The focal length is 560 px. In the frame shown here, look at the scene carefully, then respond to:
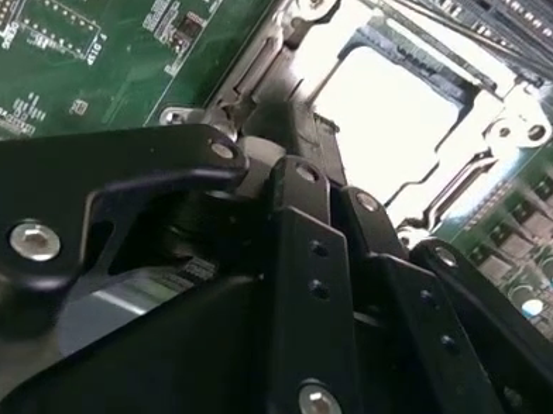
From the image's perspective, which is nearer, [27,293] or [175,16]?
[27,293]

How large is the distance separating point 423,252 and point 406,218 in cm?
6.4

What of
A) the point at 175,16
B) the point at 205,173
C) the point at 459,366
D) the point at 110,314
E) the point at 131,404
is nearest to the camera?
the point at 131,404

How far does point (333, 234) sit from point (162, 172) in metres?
0.032

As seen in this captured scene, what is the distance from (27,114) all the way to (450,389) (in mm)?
138

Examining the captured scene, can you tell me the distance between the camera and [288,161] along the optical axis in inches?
4.79

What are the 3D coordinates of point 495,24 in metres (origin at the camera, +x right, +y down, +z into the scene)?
(0.061, -0.051, 0.153)

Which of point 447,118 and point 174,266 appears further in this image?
point 447,118

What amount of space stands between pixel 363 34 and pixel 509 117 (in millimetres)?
53

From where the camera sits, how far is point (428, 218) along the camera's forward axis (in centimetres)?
18.3

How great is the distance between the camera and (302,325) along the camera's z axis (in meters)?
0.075

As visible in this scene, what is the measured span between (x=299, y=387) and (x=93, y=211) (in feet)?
0.135

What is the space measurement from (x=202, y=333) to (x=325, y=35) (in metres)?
0.097

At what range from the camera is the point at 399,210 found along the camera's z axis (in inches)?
7.05

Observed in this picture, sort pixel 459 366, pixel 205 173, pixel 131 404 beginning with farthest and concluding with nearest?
pixel 205 173 > pixel 459 366 > pixel 131 404

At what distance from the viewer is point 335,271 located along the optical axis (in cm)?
9.1

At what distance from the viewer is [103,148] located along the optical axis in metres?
0.093

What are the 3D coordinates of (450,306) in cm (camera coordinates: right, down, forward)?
(3.0, 1.7, 9.7)

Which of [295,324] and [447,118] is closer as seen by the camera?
[295,324]

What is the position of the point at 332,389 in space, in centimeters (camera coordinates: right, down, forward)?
(0.7, 2.2, 6.8)

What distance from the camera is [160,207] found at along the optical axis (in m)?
0.106

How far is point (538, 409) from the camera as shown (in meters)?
0.095

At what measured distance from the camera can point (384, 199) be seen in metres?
0.176
